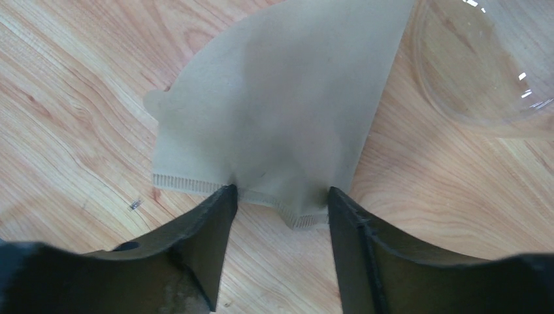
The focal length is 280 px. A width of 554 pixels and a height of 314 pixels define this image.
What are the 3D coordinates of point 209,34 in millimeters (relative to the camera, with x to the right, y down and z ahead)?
(-34, -58, 131)

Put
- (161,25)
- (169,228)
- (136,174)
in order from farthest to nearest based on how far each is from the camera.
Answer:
(136,174) > (161,25) > (169,228)

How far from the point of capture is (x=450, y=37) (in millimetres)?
128

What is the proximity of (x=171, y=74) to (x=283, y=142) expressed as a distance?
0.210 feet

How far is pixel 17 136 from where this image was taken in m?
0.147

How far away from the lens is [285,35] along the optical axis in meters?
0.126

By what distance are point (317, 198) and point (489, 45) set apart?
0.109 metres

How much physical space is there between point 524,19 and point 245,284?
19.5cm

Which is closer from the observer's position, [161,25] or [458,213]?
[161,25]

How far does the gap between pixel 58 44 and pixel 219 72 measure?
0.260 feet

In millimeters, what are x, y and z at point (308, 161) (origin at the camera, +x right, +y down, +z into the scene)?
(14, 1, 145)

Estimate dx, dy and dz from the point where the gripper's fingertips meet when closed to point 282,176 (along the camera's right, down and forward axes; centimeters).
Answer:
(0.2, -0.9, -0.1)

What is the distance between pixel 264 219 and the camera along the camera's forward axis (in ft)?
0.517

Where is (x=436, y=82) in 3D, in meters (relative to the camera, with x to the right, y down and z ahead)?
(0.074, -0.037, 0.134)

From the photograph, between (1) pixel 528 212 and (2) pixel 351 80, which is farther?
(1) pixel 528 212

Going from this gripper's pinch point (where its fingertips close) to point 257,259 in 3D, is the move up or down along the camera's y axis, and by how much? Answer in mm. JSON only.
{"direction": "down", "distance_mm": 41}

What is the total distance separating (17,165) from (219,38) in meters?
0.131

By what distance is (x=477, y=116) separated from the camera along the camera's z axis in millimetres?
138

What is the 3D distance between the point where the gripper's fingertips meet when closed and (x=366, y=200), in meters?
0.048

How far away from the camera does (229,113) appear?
13.8 centimetres

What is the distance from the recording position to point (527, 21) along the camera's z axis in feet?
0.411

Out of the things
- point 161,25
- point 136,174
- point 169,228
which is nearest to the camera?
point 169,228

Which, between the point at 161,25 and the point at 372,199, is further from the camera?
the point at 372,199

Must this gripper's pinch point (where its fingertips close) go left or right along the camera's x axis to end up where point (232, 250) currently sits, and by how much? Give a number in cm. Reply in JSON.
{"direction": "left", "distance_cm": 2.8}

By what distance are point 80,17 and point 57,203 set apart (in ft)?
0.330

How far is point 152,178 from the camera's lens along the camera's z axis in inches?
5.98

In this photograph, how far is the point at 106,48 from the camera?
5.28 inches
